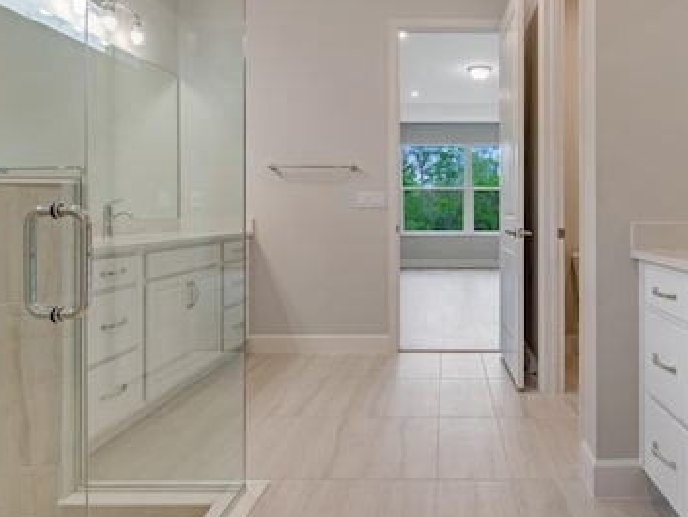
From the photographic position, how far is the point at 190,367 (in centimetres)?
224

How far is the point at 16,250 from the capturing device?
186 centimetres

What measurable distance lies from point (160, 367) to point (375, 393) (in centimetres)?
138

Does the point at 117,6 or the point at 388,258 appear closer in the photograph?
the point at 117,6

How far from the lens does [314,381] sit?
138 inches

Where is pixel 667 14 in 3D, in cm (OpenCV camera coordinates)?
(113, -86, 176)

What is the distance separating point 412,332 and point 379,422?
2.11m

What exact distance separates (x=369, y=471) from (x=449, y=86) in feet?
21.5

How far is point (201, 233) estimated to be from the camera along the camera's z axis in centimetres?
241

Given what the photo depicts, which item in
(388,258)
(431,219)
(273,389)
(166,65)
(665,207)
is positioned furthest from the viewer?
(431,219)

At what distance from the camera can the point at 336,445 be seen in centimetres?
252

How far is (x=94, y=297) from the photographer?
1851mm

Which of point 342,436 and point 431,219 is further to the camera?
point 431,219

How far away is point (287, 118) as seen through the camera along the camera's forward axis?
4099 mm

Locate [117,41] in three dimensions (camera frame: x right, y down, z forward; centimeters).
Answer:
(-79, -79, 216)

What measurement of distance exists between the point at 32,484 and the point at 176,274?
2.46 feet

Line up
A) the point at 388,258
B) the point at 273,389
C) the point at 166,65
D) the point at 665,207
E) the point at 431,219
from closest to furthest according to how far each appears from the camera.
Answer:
the point at 665,207
the point at 166,65
the point at 273,389
the point at 388,258
the point at 431,219

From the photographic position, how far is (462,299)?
6543 mm

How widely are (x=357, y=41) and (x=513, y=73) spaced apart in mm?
1345

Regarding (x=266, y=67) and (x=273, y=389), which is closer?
(x=273, y=389)

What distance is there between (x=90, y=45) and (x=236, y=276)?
111cm

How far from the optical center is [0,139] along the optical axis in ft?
6.45

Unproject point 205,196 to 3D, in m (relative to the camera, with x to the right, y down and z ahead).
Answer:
(-0.55, -0.27, 2.47)
